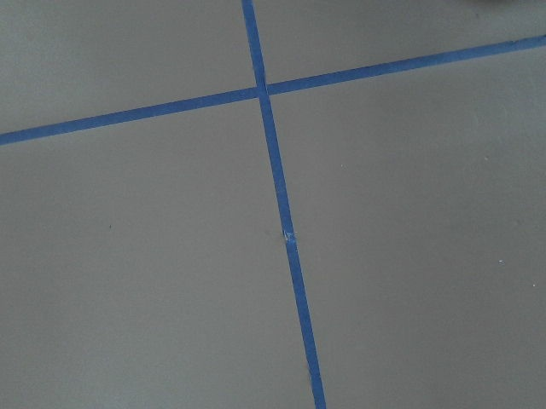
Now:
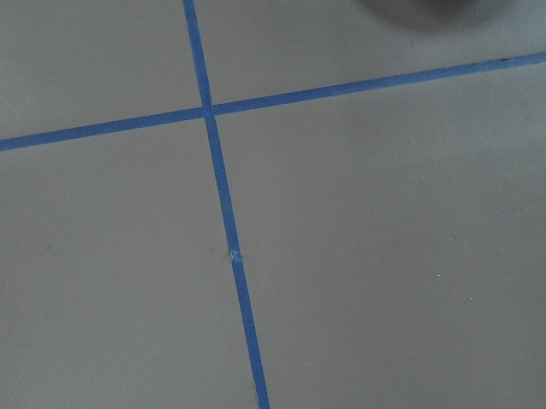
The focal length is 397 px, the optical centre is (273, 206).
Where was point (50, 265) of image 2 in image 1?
[111, 243]
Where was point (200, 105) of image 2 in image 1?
[254, 84]
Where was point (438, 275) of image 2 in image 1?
[500, 261]
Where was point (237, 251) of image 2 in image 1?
[291, 233]
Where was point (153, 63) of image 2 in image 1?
[207, 43]
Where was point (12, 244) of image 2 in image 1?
[75, 223]
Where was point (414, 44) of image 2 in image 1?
[479, 16]
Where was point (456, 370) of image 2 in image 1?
[517, 358]
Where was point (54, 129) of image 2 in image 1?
[113, 111]
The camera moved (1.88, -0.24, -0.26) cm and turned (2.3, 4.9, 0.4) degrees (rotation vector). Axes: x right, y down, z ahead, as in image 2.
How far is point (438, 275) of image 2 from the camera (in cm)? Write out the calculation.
Match in image 1: (500, 261)
Lens distortion: small
Corrected for the turn = (500, 261) rotated by (-2.3, -4.9, -0.4) degrees = (459, 273)
Parallax in x = 459 - 438 = 21 px
Pixels from centre = 459 - 273 = 186 px
Depth = (focal length × move right - pixels from centre × move ahead) / parallax = (397 × 1.88 - 186 × (-0.26)) / 21 = (746.36 - (-48.36)) / 21 = 794.72 / 21 = 37.8 cm
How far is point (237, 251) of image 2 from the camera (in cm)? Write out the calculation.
Match in image 1: (291, 233)
Lens distortion: small
Corrected for the turn = (291, 233) rotated by (-2.3, -4.9, -0.4) degrees = (257, 249)
Parallax in x = 257 - 237 = 20 px
Pixels from centre = 257 - 273 = -16 px
Depth = (focal length × move right - pixels from centre × move ahead) / parallax = (397 × 1.88 - (-16) × (-0.26)) / 20 = (746.36 - 4.16) / 20 = 742.2 / 20 = 37.1 cm
